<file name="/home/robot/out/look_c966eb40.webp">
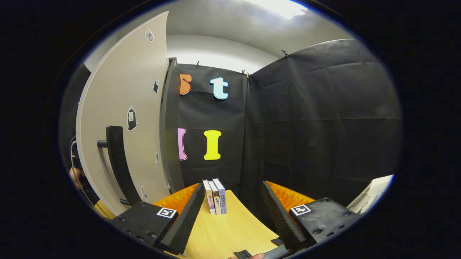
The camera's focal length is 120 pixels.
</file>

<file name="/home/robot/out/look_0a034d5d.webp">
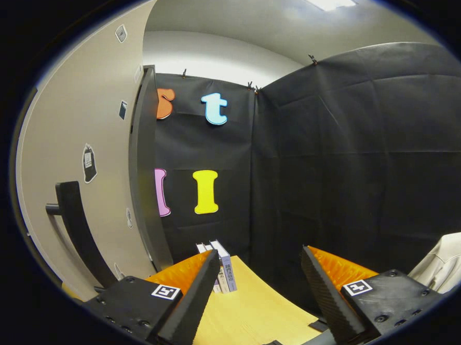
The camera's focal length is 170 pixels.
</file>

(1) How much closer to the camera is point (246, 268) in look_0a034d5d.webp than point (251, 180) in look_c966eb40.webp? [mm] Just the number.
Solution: 281
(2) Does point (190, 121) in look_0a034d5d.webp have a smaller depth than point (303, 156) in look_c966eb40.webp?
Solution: no
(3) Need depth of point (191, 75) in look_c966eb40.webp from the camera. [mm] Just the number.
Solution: 801
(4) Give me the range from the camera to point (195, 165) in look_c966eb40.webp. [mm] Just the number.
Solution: 793
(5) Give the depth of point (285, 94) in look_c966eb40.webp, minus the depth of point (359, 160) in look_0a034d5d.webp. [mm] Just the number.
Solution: 203
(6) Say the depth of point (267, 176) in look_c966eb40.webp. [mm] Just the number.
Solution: 684
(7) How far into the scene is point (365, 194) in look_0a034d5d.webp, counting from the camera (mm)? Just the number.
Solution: 388
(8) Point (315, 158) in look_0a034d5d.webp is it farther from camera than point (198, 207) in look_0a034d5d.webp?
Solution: no
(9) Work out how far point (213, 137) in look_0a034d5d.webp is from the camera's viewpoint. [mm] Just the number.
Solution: 901
